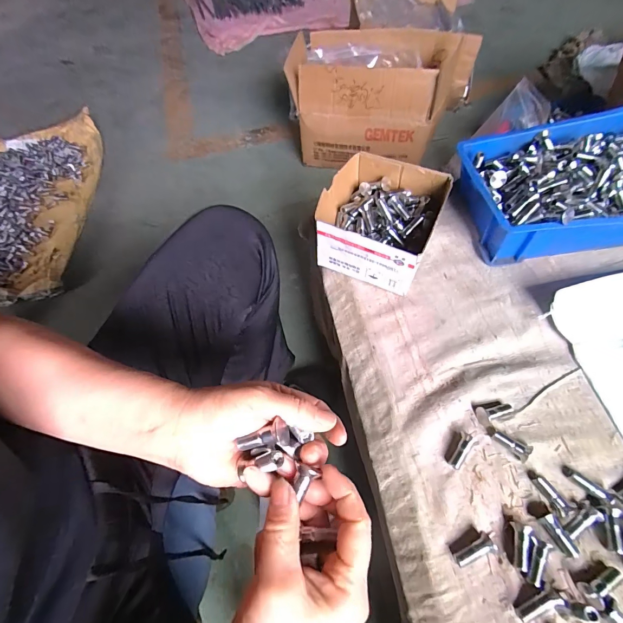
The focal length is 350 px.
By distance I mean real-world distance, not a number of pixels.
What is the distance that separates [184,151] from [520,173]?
3.584ft

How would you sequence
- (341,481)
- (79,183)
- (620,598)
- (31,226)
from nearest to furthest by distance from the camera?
(341,481) → (620,598) → (31,226) → (79,183)

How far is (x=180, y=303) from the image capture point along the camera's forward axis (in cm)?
40.1

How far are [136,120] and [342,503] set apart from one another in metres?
1.489

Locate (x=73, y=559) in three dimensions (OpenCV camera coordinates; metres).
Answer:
(-0.172, 0.180, 0.255)

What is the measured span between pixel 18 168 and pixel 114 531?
1.354 m

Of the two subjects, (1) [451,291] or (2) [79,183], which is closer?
(1) [451,291]

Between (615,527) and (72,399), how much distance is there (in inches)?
18.17

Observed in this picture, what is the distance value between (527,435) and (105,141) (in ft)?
4.664

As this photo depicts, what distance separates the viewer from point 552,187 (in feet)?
1.437

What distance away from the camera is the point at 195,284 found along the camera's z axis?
0.400m

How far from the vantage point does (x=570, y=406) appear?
376mm

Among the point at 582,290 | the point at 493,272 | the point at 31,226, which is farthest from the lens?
the point at 31,226

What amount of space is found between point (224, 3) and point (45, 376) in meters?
2.270

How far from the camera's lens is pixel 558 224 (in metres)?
0.410

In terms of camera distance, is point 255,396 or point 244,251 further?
point 244,251

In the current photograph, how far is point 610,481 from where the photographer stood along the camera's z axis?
0.340 meters

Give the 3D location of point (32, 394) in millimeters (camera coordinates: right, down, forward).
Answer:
(-197, 58, 249)

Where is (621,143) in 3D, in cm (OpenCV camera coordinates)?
(42.5, -23.0, 48.3)

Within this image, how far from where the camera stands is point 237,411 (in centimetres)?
23.4

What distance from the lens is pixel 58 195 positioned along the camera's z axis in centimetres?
109.8

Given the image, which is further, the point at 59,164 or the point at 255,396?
the point at 59,164

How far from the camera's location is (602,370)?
39.8 cm
